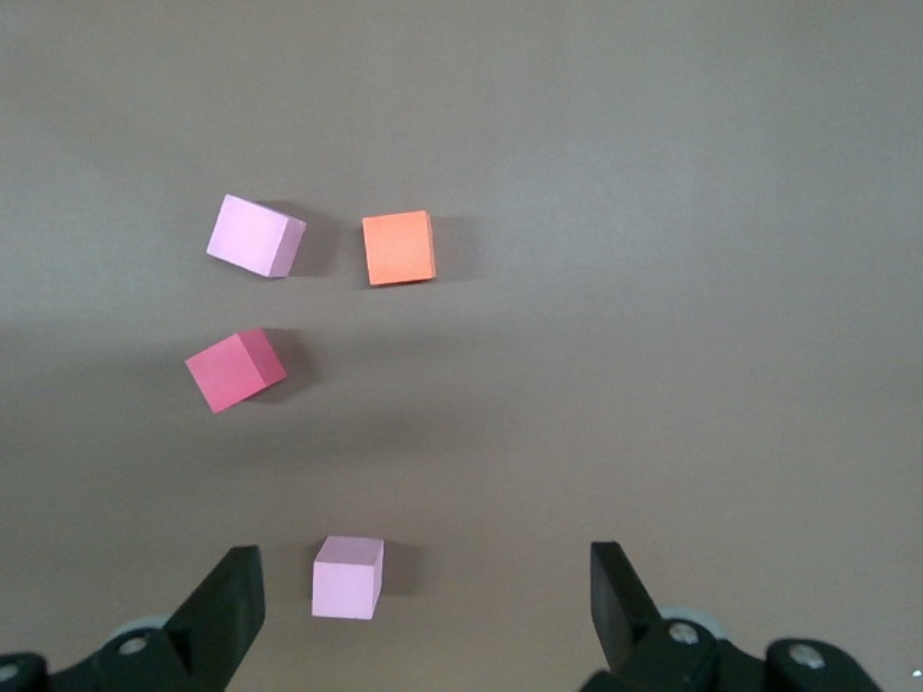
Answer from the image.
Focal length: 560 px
To center the pink cube seen at [257, 238] on the tool axis, the gripper moves 17.9 cm left and 12.0 cm up.
Seen from the wrist camera, the purple block seen at [348, 562] is offset from the fingertips by 10.5 cm left.
For the fingertips to be even with the orange block seen at [398, 238], the arm must advance 36.9 cm.
In the photo, the orange block seen at [398, 238] is found to the left of the gripper.
From the hand camera's perspective, the purple block seen at [348, 562] is offset from the gripper centerline by 20.6 cm down.
